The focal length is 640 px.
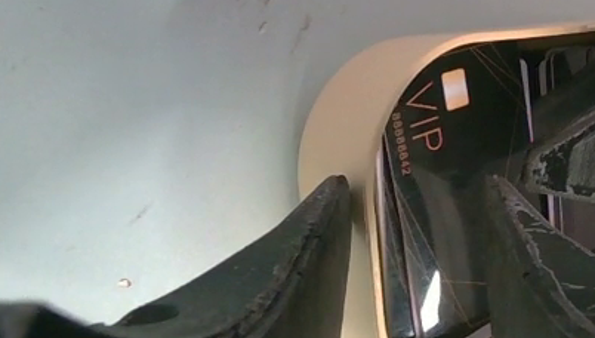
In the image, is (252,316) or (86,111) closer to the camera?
(252,316)

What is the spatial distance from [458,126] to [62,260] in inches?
4.21

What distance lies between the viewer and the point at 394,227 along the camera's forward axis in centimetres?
17.6

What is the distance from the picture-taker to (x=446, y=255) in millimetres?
185

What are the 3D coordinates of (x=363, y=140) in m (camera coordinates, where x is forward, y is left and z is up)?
(0.152, -0.016, 0.007)

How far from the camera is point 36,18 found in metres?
0.152

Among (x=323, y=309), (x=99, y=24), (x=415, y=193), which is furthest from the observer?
(x=415, y=193)

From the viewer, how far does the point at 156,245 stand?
0.172 metres

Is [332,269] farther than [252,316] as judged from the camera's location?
Yes

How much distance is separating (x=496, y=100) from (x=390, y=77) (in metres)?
0.047

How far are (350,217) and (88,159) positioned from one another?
6.4 cm

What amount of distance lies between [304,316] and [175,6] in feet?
0.335

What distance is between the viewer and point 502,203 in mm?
117

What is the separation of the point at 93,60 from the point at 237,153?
42 mm

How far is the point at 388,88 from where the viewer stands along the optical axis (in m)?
0.154

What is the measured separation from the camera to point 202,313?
76 mm

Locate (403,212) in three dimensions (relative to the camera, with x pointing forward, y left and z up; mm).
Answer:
(178, -30, -12)

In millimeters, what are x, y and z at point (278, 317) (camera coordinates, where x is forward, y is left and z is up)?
(75, 2, -17)

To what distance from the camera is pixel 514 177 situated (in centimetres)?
19.4

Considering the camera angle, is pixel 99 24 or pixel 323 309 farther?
pixel 99 24

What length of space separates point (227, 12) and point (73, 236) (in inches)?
2.59

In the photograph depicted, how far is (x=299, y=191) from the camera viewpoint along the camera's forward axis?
183 millimetres

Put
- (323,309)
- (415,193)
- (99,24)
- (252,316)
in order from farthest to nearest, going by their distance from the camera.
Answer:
(415,193) > (99,24) > (323,309) > (252,316)
